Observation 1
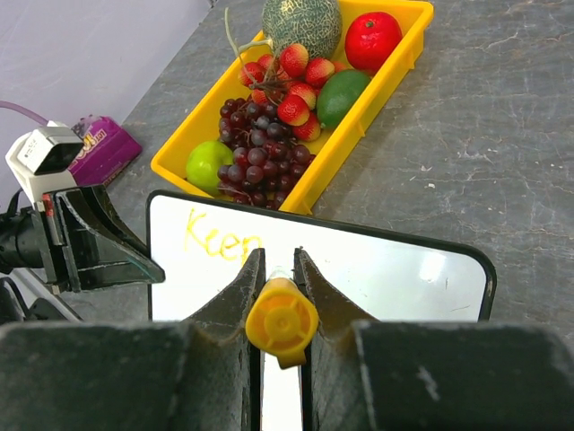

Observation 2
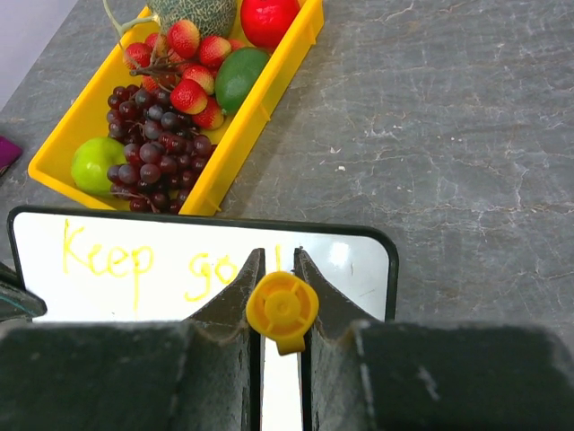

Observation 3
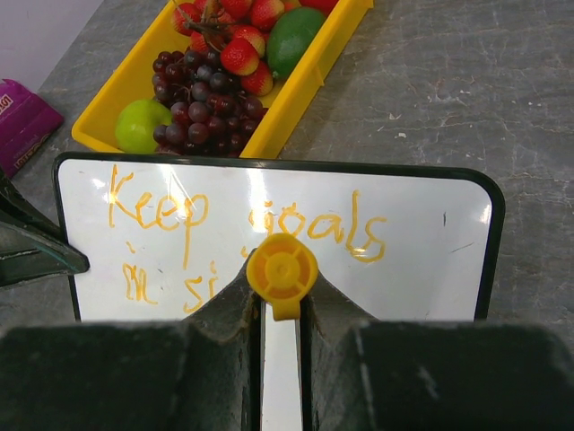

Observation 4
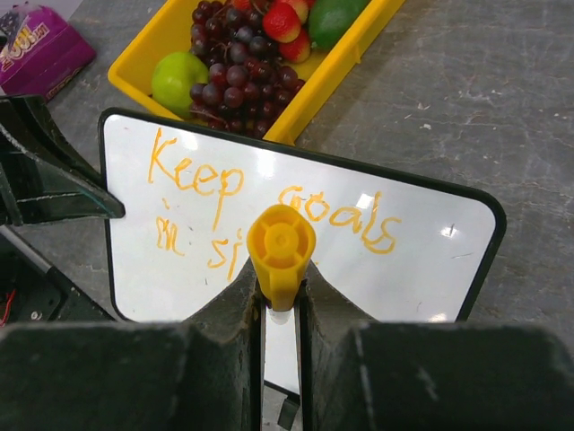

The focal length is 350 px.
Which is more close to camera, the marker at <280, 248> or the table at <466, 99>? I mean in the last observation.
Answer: The marker is nearer.
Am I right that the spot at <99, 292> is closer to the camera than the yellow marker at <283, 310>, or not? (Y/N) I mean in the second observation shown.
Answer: N
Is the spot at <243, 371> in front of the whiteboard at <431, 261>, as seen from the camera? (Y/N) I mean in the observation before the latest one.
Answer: Y
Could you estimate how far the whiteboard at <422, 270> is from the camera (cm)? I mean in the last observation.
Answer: It's about 22.0 cm away.
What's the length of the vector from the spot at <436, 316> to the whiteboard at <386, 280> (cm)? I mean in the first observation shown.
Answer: Roughly 3.9 cm in a straight line.
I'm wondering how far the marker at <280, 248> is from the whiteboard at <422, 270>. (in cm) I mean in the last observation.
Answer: roughly 17.4 cm
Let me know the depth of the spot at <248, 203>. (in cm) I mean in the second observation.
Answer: The camera is 39.6 cm from the spot at <248, 203>.
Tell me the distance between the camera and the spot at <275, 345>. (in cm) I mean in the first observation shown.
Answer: Depth: 7.7 cm.
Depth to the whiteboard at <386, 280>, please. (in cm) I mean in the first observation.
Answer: It's roughly 24.2 cm from the lens.
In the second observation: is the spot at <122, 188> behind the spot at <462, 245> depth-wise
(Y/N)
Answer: Y
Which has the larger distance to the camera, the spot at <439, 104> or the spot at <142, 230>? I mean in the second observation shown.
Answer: My answer is the spot at <439, 104>.
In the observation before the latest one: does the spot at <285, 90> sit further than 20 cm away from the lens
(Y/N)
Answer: Y
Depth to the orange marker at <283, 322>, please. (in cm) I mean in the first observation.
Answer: Looks like 7.7 cm.
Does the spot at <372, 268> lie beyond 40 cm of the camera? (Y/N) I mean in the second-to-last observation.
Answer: N
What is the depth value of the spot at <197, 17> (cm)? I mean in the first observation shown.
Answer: That's 84.7 cm.
